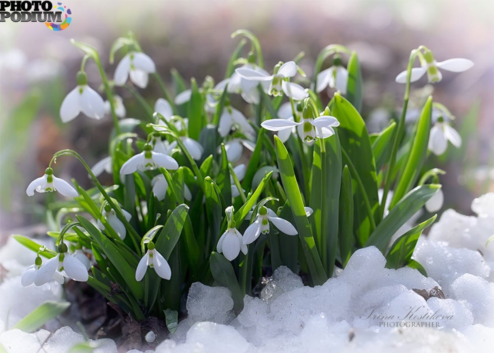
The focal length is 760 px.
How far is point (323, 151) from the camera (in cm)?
35.7
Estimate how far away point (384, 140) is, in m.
0.422
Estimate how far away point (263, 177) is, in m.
0.381
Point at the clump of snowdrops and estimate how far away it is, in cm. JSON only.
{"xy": [234, 199], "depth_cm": 40.2}
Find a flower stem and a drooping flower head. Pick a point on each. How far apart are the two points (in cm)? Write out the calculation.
Flower stem: pixel (398, 132), depth: about 39.9 cm
Drooping flower head: pixel (82, 102), depth: about 39.8 cm
Gap across the image: about 16.7 cm
Depth gap = 39.9 - 39.8 = 0.1 cm
Straight-line distance = sqrt(gap across the image^2 + depth gap^2) = sqrt(16.7^2 + 0.1^2) = 16.7 cm
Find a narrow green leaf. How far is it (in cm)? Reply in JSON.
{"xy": [300, 214], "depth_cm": 35.7}
